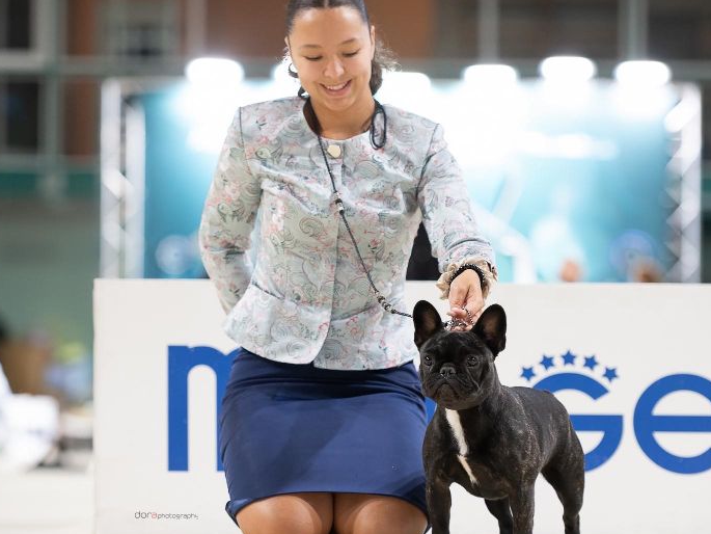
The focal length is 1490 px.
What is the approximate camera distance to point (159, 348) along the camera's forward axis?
5.31 meters

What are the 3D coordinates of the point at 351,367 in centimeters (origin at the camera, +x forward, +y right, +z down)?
(412, -1, 28)

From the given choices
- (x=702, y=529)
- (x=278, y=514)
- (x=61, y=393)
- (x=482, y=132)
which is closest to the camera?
(x=278, y=514)

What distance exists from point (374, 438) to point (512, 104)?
8.80 metres

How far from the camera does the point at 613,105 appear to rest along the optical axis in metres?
12.7

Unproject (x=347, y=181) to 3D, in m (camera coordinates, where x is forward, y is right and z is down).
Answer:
(3.99, -0.02, -0.23)

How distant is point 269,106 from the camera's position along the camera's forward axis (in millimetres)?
4107

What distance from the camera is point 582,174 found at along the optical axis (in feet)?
41.2

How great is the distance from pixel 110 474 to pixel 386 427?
1.50 m

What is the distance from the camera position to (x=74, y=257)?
746 inches

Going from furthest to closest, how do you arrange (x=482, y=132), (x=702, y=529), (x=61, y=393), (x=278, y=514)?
(x=61, y=393) > (x=482, y=132) > (x=702, y=529) > (x=278, y=514)

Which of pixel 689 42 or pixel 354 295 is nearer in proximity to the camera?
pixel 354 295

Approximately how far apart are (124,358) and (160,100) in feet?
25.0

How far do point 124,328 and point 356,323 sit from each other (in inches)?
58.5

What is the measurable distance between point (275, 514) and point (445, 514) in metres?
0.46

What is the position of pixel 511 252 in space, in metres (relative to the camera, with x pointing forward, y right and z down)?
(12.15, 1.27, -0.11)

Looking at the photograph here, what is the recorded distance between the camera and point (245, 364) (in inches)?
166

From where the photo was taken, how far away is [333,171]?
3.99m

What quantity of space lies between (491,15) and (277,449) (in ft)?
46.4

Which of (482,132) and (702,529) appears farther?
(482,132)

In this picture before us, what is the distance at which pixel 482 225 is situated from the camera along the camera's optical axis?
11769mm

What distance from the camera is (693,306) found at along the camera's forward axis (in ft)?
17.2

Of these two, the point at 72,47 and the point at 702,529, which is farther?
the point at 72,47
